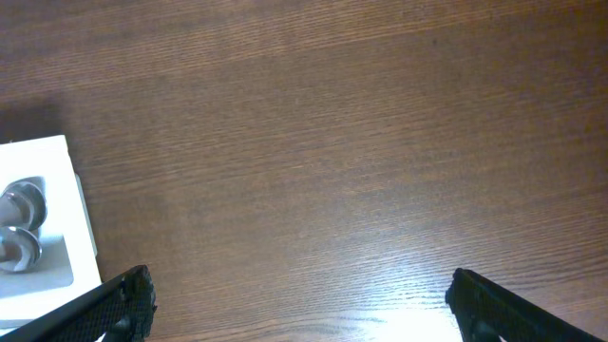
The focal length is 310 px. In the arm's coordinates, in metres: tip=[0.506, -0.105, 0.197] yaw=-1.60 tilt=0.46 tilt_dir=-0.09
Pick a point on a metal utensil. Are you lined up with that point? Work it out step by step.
Metal utensil: at (20, 243)
Where the gripper would land: (295, 212)
Offset right in the image ≈ -0.223 m
Offset up in the image ≈ -0.022 m
Image right, in the arm's axes = (cos(yaw), sin(yaw)) = (cos(-1.60), sin(-1.60)) = (-0.029, -1.000)
Image up, in the arm's axes = (-sin(yaw), cos(yaw)) = (1.000, -0.029)
Move = offset right × image right + offset up × image up = -0.223 × (-0.029, -1.000) + (-0.022) × (1.000, -0.029) = (-0.016, 0.224) m
Goal = tip + move = (0.506, -0.105) + (-0.016, 0.224) = (0.490, 0.119) m
Distance to move = √((-0.016)² + 0.224²) = 0.225 m
Lined up (within 0.02 m)? 0.225 ≥ 0.02, so no
